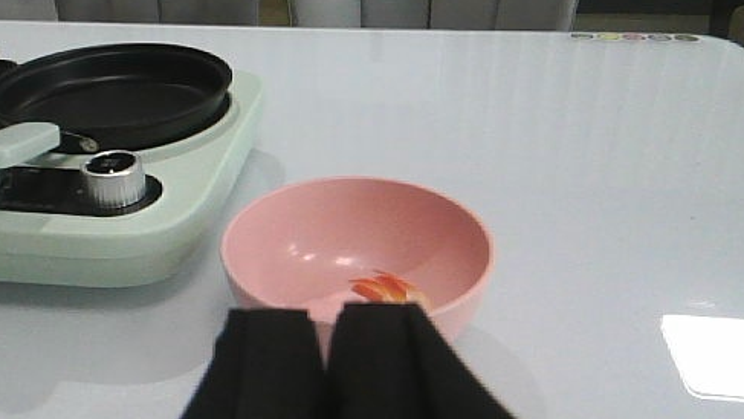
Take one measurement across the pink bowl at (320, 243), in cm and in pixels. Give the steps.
Real span ~ 12.9 cm
Edge pixels: (224, 270), (492, 251)
Apparent span = sqrt((492 - 224)**2 + (270 - 251)**2) = 269 px
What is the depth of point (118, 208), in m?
0.394
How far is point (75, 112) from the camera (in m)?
0.527
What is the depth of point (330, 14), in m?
1.281
